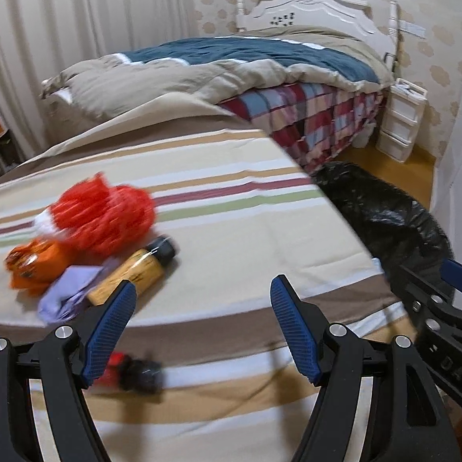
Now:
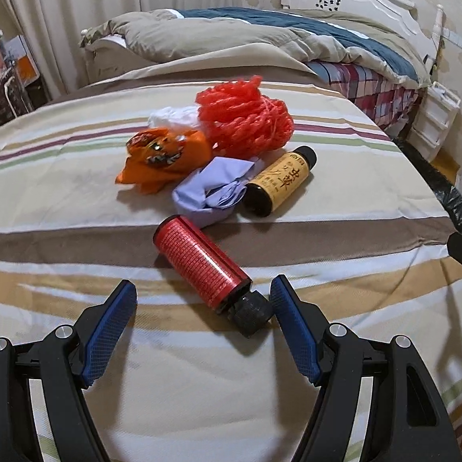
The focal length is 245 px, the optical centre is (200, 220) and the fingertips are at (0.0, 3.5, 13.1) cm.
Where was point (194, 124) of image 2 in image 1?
[56, 233]
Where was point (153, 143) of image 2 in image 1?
[19, 262]
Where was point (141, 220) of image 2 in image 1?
[29, 320]
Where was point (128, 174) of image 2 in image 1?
[16, 281]
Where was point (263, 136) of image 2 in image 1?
[110, 238]
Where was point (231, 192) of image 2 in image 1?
[73, 305]
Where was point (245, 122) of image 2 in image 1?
[87, 230]
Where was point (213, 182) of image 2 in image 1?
[64, 293]
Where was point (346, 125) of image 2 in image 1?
[247, 178]
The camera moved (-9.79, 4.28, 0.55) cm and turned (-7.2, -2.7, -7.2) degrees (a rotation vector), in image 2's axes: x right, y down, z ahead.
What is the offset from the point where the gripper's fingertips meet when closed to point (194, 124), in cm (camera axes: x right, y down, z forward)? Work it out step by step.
Match in image 1: (56, 233)
Lens distortion: too large to triangulate
Depth ≈ 16.3 cm
Right of the camera ≈ -0.4 cm
Down from the camera ≈ -6.7 cm
Offset = (right, down, depth) − fingertips = (-0.4, -6.7, 16.3) − (0.0, 3.5, 13.1) = (-0.4, -10.2, 3.2) cm
Between the fingers? no
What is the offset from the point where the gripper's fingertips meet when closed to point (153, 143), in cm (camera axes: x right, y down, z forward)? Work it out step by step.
Match in image 1: (19, 262)
Lens distortion: too large to triangulate
Depth ≈ 14.4 cm
Right of the camera ≈ -2.9 cm
Down from the camera ≈ -4.7 cm
Offset = (right, down, depth) − fingertips = (-2.9, -4.7, 14.4) − (0.0, 3.5, 13.1) = (-2.9, -8.2, 1.3) cm
Between the fingers? no
